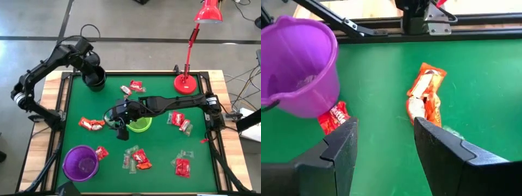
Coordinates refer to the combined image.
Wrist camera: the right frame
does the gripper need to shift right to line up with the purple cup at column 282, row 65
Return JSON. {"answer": false}
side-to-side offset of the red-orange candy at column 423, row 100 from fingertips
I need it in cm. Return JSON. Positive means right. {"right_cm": 8.5}
